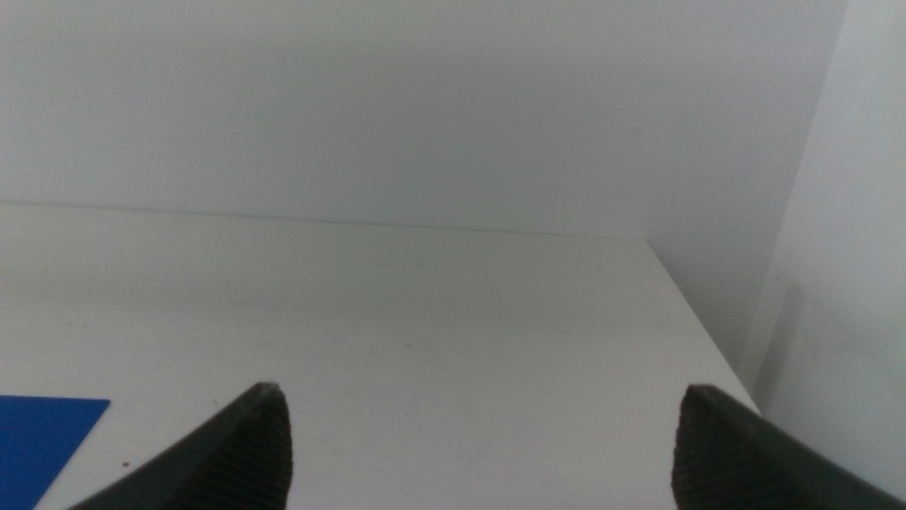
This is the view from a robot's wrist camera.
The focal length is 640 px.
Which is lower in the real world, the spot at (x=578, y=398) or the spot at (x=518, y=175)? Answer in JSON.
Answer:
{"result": "spot at (x=578, y=398)"}
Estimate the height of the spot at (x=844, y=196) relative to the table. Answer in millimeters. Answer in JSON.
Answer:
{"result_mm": 88}
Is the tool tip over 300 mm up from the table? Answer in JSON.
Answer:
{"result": false}
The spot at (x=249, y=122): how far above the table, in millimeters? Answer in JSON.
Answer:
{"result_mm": 100}
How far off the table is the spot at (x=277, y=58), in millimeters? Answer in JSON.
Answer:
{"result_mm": 162}
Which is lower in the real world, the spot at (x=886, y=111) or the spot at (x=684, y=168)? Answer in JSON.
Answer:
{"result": "spot at (x=684, y=168)"}
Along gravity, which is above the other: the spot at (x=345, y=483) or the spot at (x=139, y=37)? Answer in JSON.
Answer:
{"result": "spot at (x=139, y=37)"}
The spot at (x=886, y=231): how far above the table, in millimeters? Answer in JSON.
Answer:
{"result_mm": 81}
